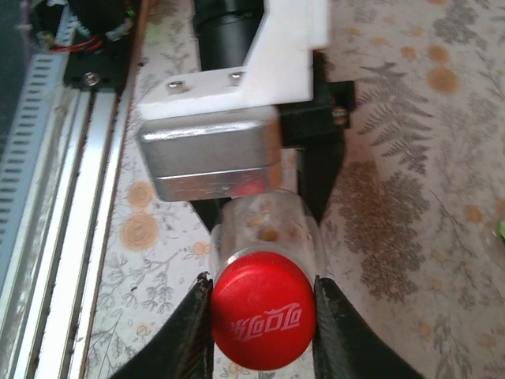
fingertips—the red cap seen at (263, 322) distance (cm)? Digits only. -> 1.6
